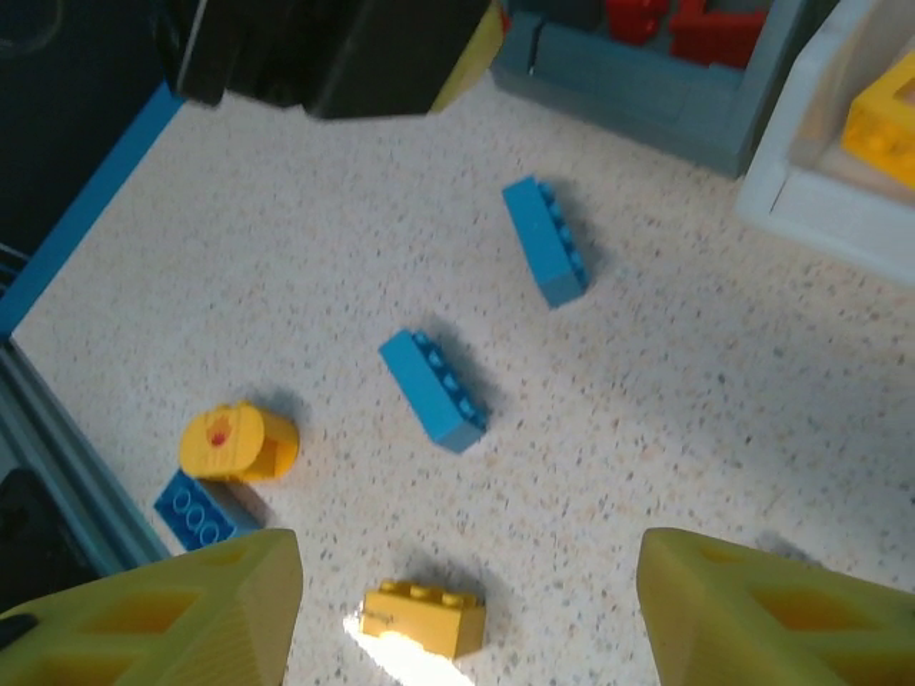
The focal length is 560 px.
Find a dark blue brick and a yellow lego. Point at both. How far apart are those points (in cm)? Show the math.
Dark blue brick: at (198, 510), depth ≈ 32.2 cm
Yellow lego: at (423, 619), depth ≈ 23.9 cm
Difference across the image ≈ 13.8 cm
Depth difference = 32.2 - 23.9 = 8.3 cm
Distance = √(difference across the image² + depth difference²) = √(13.8² + 8.3²) = 16.1 cm
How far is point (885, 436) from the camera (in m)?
0.22
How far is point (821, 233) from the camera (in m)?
0.23
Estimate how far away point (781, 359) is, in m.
0.25
